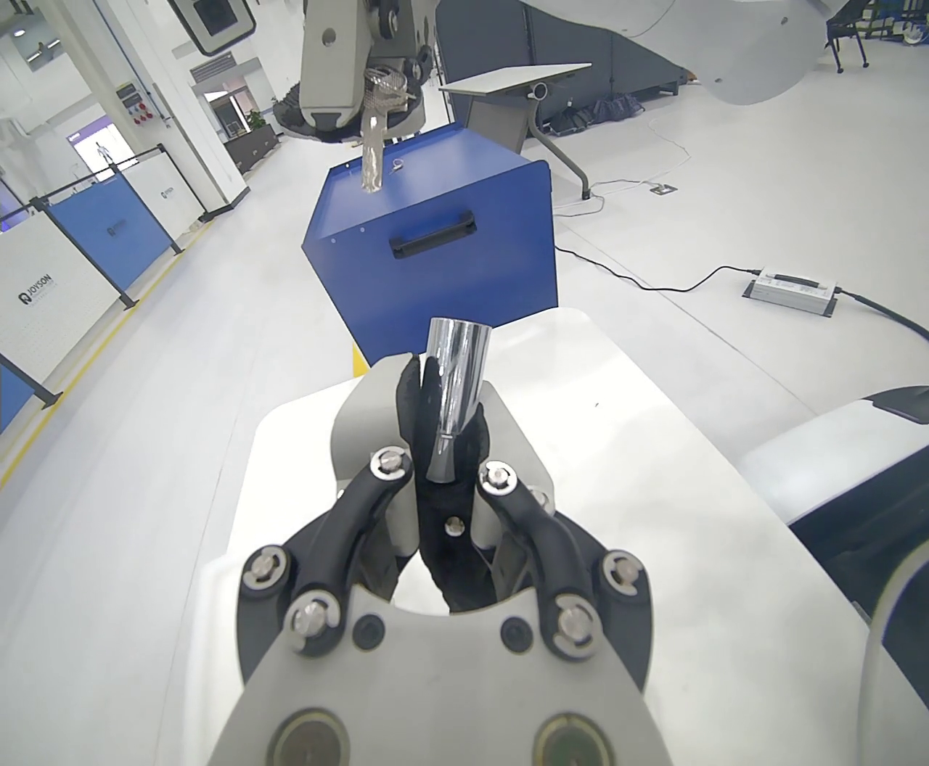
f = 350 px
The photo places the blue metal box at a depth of 0.536 m.
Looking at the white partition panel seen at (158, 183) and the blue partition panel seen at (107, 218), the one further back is the white partition panel.
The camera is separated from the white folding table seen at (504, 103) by 2.078 m.
